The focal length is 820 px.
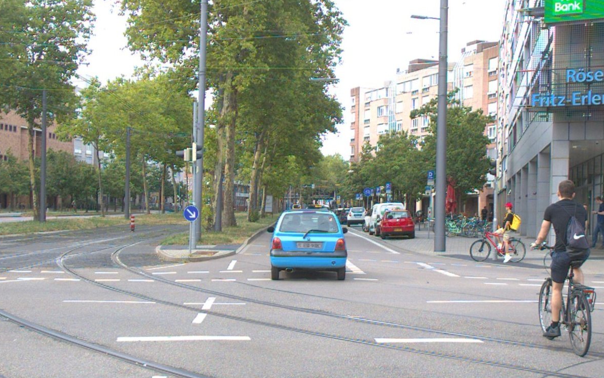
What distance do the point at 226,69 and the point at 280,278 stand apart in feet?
62.9

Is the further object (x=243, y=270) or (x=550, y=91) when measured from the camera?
(x=550, y=91)

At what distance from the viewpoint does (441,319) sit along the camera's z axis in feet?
38.2

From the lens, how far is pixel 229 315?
11919mm

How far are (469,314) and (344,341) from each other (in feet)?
10.3

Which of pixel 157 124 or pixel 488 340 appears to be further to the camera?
pixel 157 124

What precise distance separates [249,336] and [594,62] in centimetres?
2214

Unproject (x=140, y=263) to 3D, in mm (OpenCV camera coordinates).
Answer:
(-4338, 1894, 22029)

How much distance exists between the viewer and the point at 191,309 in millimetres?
12541

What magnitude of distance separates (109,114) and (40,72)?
29.5 metres

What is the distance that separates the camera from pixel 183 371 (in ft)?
25.9

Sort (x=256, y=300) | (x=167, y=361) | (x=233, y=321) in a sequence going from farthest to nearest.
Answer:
(x=256, y=300)
(x=233, y=321)
(x=167, y=361)

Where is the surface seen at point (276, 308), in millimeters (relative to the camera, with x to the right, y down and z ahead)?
(-393, 1775, 12716)

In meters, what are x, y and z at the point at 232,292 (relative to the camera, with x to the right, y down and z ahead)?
(-1.29, 1.82, 15.11)

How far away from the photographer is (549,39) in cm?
2861

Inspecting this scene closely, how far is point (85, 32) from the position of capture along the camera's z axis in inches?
1954

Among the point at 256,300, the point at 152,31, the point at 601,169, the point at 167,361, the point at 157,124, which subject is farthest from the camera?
the point at 157,124

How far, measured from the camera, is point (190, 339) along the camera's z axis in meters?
9.55

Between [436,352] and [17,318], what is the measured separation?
5.83 meters

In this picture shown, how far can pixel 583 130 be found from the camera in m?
29.1

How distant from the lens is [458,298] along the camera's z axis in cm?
1404

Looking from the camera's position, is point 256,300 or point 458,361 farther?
point 256,300

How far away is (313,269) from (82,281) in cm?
479
